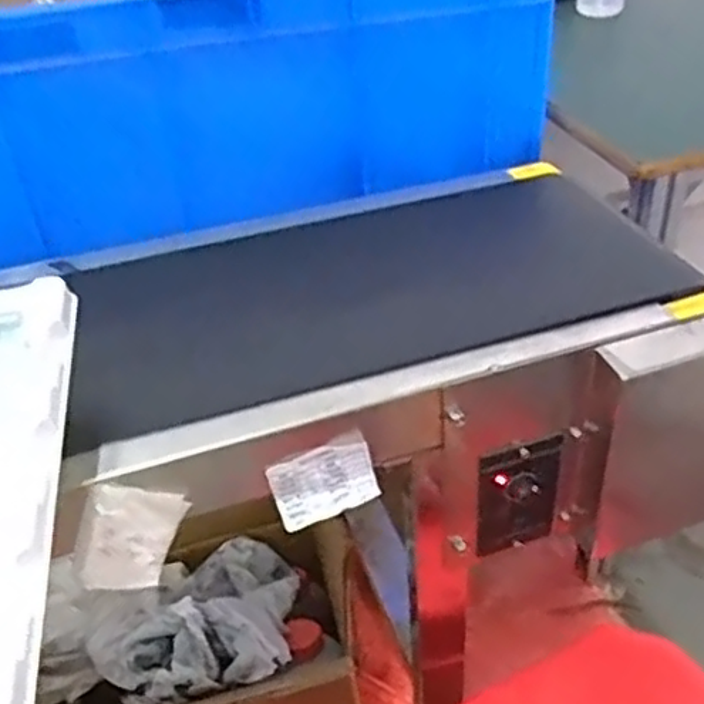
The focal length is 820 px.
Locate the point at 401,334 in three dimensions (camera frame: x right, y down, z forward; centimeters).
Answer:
(4.3, -1.4, 70.5)

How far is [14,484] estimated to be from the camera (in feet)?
1.188

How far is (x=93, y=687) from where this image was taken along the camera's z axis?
0.850 metres

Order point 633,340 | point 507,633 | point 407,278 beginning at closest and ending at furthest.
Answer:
point 633,340 < point 407,278 < point 507,633

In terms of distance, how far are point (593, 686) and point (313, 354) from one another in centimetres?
34.1

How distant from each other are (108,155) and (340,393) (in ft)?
1.244

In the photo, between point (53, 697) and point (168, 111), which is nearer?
point (168, 111)

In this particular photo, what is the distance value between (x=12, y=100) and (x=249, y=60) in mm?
194

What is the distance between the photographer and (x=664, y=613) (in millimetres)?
1224

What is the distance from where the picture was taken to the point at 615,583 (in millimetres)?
1242

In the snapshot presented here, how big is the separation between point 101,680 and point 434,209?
59.4cm

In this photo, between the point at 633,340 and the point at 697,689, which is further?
the point at 697,689

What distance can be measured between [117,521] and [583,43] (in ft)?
3.589

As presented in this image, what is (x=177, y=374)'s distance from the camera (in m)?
0.652

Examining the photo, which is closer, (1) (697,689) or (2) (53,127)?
(1) (697,689)

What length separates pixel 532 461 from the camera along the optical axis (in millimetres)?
535

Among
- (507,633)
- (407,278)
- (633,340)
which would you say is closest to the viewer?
(633,340)

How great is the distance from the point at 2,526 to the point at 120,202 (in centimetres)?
45.6

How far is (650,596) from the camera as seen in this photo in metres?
1.240

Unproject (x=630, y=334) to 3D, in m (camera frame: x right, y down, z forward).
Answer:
(0.172, -0.010, 0.497)

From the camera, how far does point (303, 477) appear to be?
47.4 cm

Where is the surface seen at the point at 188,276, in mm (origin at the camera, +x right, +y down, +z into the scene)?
(-126, -57, 652)

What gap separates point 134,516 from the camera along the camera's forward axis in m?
0.451
